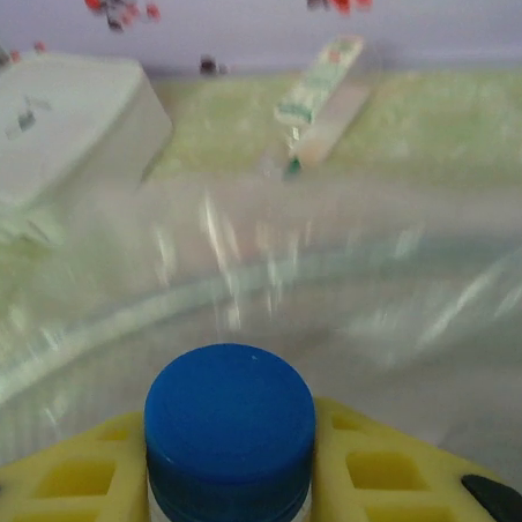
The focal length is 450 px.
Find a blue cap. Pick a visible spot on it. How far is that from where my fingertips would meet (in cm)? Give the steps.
Where the fingertips would meet: at (227, 432), depth ≈ 9.3 cm
Blue cap: at (230, 414), depth ≈ 7.8 cm
Ahead = object depth − fingertip depth = 7.8 − 9.3 = -1.5 cm
Right of the fingertips ≈ 0.0 cm
Down from the fingertips ≈ -0.9 cm
Distance = √(ahead² + right² + down²) = √((-1.5)² + 0.0² + (-0.9)²) = 1.7 cm
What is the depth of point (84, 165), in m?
0.467
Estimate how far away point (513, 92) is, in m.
0.433
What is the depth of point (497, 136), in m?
0.413
